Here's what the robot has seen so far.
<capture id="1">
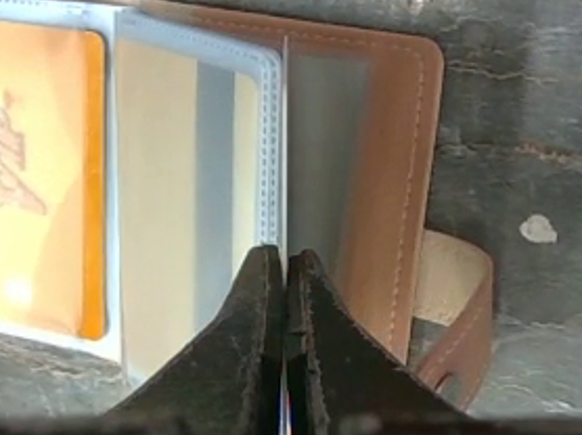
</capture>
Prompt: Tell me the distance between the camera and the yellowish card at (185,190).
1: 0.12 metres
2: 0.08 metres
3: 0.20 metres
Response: 3

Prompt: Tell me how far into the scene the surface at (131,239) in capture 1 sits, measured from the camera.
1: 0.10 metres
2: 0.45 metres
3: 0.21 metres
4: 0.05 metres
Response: 3

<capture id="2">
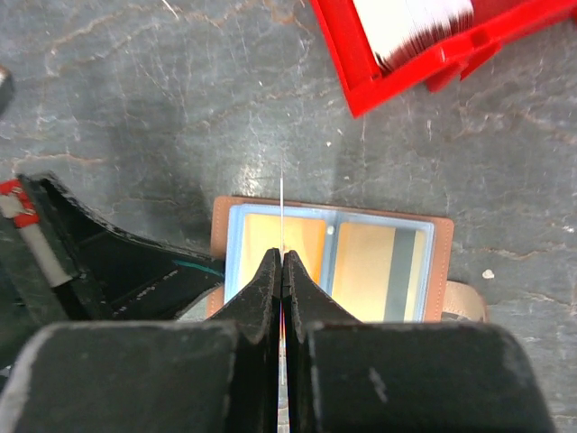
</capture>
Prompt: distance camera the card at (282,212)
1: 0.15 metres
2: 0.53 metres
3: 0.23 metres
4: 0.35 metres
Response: 3

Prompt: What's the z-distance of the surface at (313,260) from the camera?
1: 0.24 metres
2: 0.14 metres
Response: 1

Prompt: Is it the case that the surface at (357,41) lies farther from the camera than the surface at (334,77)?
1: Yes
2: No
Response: 2

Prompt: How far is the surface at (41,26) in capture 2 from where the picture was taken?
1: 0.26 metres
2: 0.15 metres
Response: 1

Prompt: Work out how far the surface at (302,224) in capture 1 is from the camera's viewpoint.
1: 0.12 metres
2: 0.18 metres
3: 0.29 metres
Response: 2

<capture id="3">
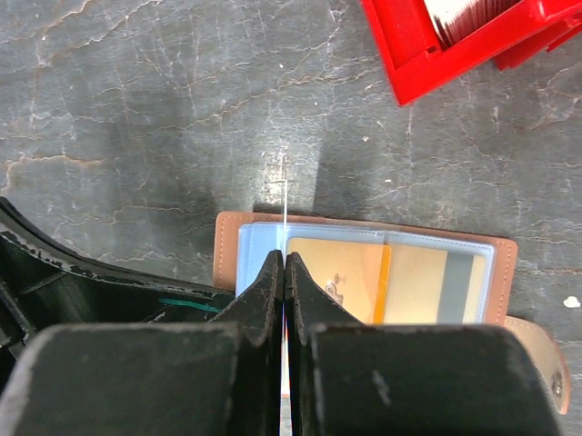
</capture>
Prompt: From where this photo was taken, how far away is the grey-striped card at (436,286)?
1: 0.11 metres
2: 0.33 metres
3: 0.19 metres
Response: 3

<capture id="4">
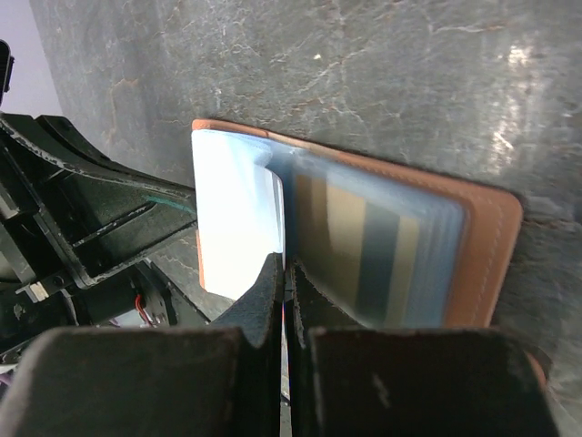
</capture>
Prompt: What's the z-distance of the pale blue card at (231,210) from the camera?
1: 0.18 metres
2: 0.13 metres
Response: 1

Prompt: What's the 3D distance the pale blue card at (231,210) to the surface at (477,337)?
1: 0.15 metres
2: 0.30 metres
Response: 1

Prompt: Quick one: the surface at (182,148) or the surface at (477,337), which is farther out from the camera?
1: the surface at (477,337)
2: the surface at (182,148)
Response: 2

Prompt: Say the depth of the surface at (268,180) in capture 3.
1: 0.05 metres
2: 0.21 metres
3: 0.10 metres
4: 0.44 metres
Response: 2

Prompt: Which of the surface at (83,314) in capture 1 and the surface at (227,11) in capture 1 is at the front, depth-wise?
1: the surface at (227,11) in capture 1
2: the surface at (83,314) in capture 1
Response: 1

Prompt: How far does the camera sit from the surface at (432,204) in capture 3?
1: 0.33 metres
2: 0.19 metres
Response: 2

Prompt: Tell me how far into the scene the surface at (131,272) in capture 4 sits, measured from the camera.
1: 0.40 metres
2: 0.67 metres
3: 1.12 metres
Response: 1

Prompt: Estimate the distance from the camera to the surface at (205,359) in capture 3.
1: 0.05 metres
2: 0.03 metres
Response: 2

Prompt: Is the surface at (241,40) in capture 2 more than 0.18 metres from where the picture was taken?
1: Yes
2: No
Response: 1

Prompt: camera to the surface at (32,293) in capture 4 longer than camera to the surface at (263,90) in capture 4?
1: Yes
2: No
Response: 1

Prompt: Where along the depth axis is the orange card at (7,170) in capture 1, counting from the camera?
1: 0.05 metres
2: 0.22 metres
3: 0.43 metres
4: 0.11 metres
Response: 2

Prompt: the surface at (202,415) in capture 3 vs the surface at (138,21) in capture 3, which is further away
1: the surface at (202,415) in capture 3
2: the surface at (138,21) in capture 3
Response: 2

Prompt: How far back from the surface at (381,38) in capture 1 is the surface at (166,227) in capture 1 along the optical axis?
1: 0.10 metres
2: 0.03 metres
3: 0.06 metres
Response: 2

